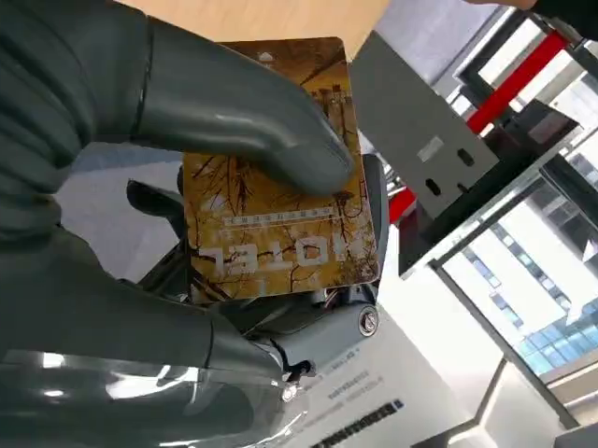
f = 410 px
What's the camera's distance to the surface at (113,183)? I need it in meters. 1.799 m
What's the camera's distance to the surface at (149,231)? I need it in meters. 2.310 m
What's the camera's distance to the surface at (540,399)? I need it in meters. 3.311 m
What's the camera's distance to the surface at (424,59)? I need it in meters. 2.698 m
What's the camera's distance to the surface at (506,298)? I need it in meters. 3.727 m
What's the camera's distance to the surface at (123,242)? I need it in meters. 2.243 m
